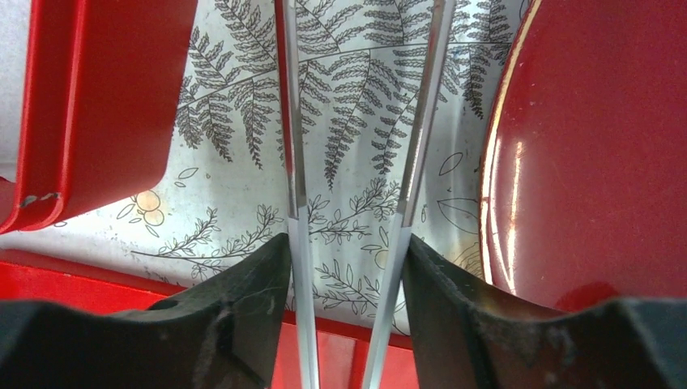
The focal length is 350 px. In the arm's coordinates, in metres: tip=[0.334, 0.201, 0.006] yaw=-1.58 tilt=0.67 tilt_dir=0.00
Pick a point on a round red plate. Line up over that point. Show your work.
Round red plate: pixel (585, 185)
Going straight down, the gripper lands at: (345, 239)
Offset right in the image ≈ 0.099 m
Offset up in the image ≈ 0.024 m
Image right, in the arm's axes = (cos(yaw), sin(yaw)) = (cos(-1.58), sin(-1.58)) = (-0.009, -1.000)
Image up, in the arm's axes = (-sin(yaw), cos(yaw)) = (1.000, -0.009)
Move = offset right × image right + offset up × image up = 0.099 × (-0.009, -1.000) + 0.024 × (1.000, -0.009) = (0.023, -0.099) m
Target = tip + move = (0.334, 0.201) + (0.023, -0.099) = (0.357, 0.102) m
Length of the move = √(0.023² + (-0.099)²) = 0.102 m
Lined up already (within 0.02 m)? 0.102 ≥ 0.02, so no
